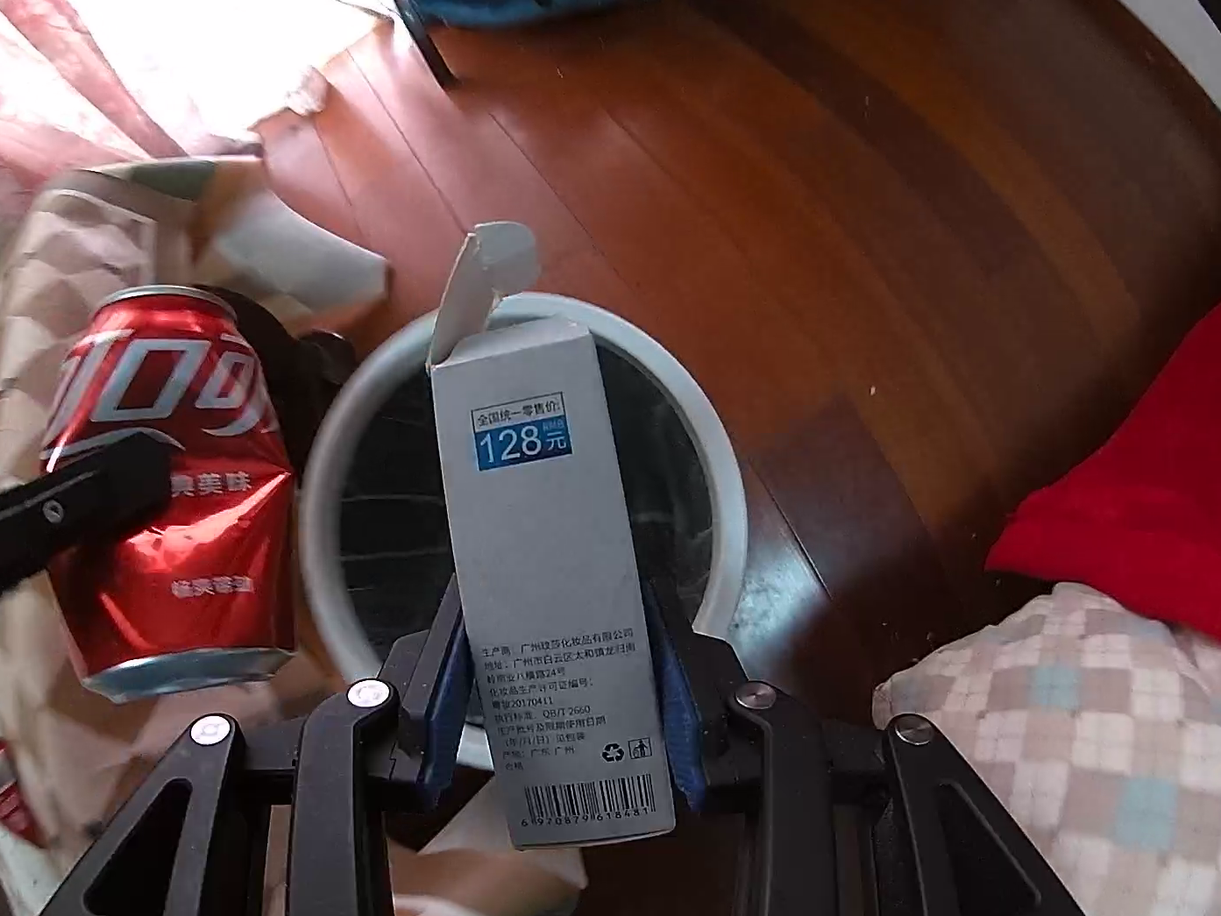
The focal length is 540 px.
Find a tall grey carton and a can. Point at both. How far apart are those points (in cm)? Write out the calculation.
Tall grey carton: at (538, 516), depth ≈ 10.0 cm
Can: at (170, 490), depth ≈ 11.4 cm
Gap across the image ≈ 9.7 cm
Depth gap = 11.4 - 10.0 = 1.4 cm
Distance = √(gap across the image² + depth gap²) = √(9.7² + 1.4²) = 9.8 cm
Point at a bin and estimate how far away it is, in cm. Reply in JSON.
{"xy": [704, 429], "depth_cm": 23.9}
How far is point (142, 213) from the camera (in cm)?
32.3
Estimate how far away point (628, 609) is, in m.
0.10
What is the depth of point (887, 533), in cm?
44.3
